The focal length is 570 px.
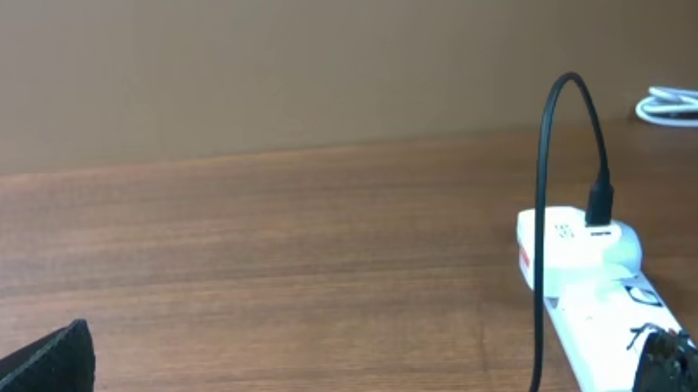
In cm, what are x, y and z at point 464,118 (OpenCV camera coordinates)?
(13.0, -8.7, 62.4)

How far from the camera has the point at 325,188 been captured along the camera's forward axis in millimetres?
550

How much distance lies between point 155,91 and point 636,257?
1.605 ft

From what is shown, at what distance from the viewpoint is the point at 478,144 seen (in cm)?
60.2

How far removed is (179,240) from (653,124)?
507 mm

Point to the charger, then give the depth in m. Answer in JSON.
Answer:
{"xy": [573, 250], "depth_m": 0.335}

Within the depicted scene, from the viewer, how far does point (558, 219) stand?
14.39 inches

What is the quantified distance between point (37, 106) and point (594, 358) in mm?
591

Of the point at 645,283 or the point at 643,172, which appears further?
the point at 643,172

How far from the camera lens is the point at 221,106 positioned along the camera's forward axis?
24.17 inches

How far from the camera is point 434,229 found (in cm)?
46.9

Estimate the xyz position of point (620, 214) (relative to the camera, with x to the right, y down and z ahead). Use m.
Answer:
(0.225, 0.015, 0.459)

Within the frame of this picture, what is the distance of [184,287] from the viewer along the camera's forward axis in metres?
0.435

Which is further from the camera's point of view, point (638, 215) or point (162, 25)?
point (162, 25)

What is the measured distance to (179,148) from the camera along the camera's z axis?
25.15 inches

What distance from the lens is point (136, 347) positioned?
38.2 centimetres

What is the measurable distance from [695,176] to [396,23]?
31.9 centimetres

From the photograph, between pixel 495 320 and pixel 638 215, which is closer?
pixel 495 320
